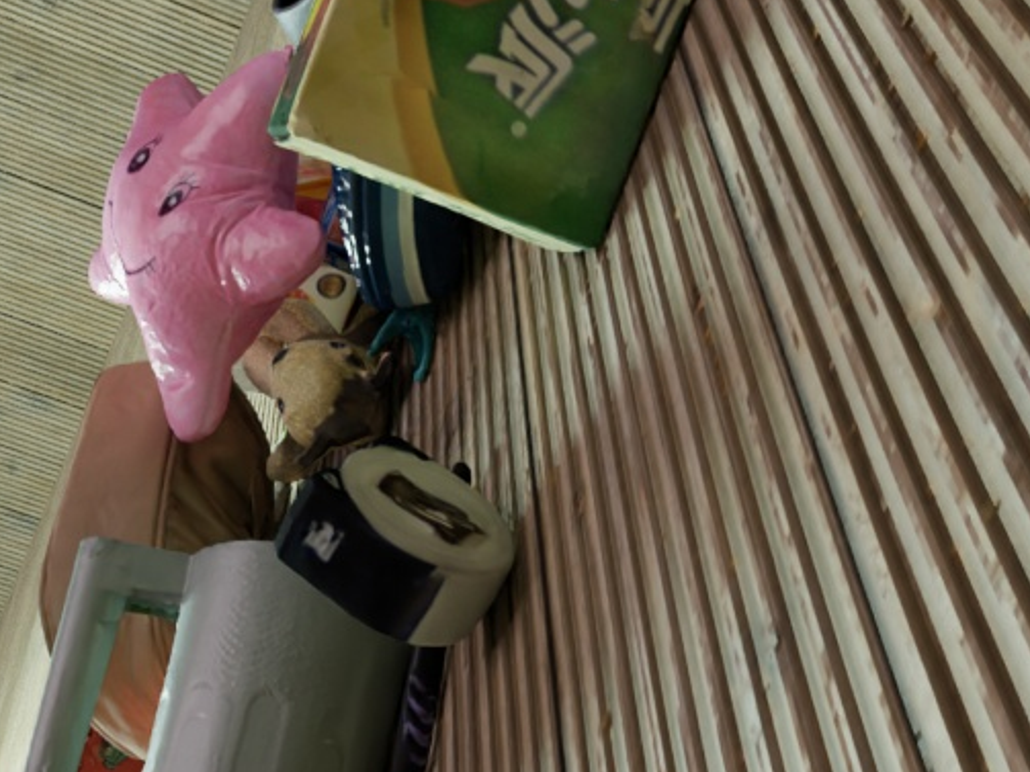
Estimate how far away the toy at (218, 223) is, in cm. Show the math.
Opposite edges: (153, 79), (216, 429)
True size ≈ 16.8 cm
Size in the image = √((216 − 153)² + (429 − 79)²) = 356 px
Focal length ≈ 1880 px
Distance = focal length × true size / size in the image = 1880 × 16.8 / 356 = 88.7 cm
